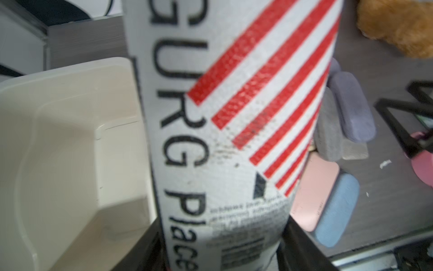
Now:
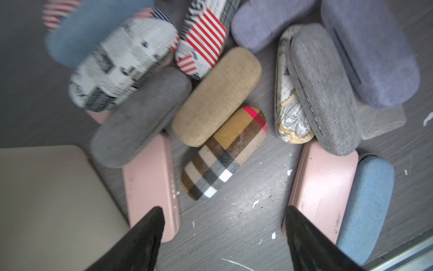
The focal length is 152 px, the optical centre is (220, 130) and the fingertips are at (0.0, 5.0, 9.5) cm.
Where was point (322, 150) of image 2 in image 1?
[318, 158]
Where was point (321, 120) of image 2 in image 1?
[322, 135]
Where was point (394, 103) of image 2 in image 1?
[361, 140]
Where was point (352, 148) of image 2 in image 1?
[336, 158]
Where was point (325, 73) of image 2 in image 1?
[328, 110]
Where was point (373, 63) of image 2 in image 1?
[352, 114]
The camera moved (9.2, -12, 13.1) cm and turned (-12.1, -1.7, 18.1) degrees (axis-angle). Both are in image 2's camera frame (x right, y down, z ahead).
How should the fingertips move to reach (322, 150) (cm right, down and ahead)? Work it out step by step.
Match in image 1: (318, 158)
Lens distortion: small
Corrected for the turn = (318, 158) rotated by (12.1, 1.7, -18.1) degrees = (324, 93)
Parallax in y = 93 - 150 = -57 px
Pixels from centre = 93 - 130 = -37 px
Depth = (focal length * move down - pixels from centre * move ahead) / parallax = (152 * (-12) - (-37) * 13.1) / (-57) = (-1824 - (-484.7)) / (-57) = -1339.3 / (-57) = 23.5 cm
Right of the camera = (x - centre x) * depth / focal length = (322 - 220) * 23.5 / 152 = 15.8 cm
Down from the camera = (y - centre y) * depth / focal length = (150 - 130) * 23.5 / 152 = 3.1 cm
From the fingertips = (right, down, depth) - fingertips = (15.8, 3.1, 23.5) - (0.0, 5.0, 9.5) = (15.8, -1.9, 14.0) cm
Between the fingers? no
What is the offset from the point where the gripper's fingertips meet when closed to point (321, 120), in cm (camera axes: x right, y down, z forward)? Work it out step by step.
Match in image 1: (322, 135)
Lens distortion: small
Corrected for the turn = (322, 135) rotated by (12.1, 1.7, -18.1) degrees = (324, 68)
Parallax in y = 68 - 120 = -52 px
Pixels from centre = 68 - 130 = -62 px
Depth = (focal length * move down - pixels from centre * move ahead) / parallax = (152 * (-12) - (-62) * 13.1) / (-52) = (-1824 - (-812.2)) / (-52) = -1011.8 / (-52) = 19.5 cm
Right of the camera = (x - centre x) * depth / focal length = (321 - 220) * 19.5 / 152 = 13.0 cm
Down from the camera = (y - centre y) * depth / focal length = (120 - 130) * 19.5 / 152 = -1.3 cm
From the fingertips = (right, down, depth) - fingertips = (13.0, -1.3, 19.5) - (0.0, 5.0, 9.5) = (13.0, -6.3, 10.0) cm
Between the fingers? no
